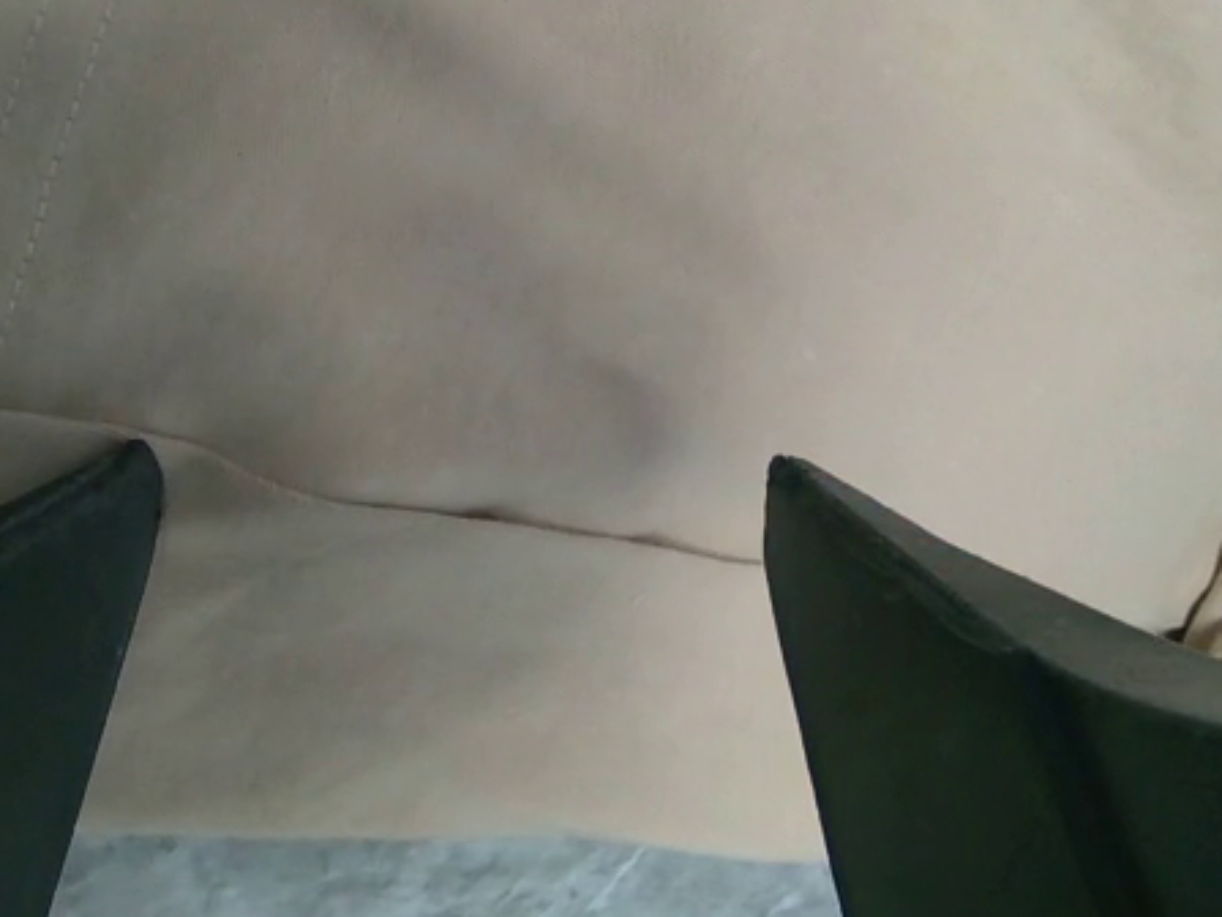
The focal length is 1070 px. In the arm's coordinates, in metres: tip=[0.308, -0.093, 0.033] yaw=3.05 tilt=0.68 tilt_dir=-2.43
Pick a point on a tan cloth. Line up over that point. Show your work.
Tan cloth: at (495, 115)
Where the gripper would land: (384, 405)
Error right in the picture ~ 0.018 m
Error up in the picture ~ 0.045 m
Picture right, in the arm's axes = (cos(yaw), sin(yaw)) = (cos(3.05), sin(3.05)) = (-0.996, 0.091)
Picture up, in the arm's axes = (-sin(yaw), cos(yaw)) = (-0.091, -0.996)
Move = error right * picture right + error up * picture up = 0.018 * (-0.996, 0.091) + 0.045 * (-0.091, -0.996) = (-0.022, -0.043) m
Goal = tip + move = (0.308, -0.093) + (-0.022, -0.043) = (0.286, -0.136) m
Length of the move = sqrt((-0.022)**2 + (-0.043)**2) = 0.048 m
Lined up to begin with (within 0.02 m)? 0.048 >= 0.02, so no
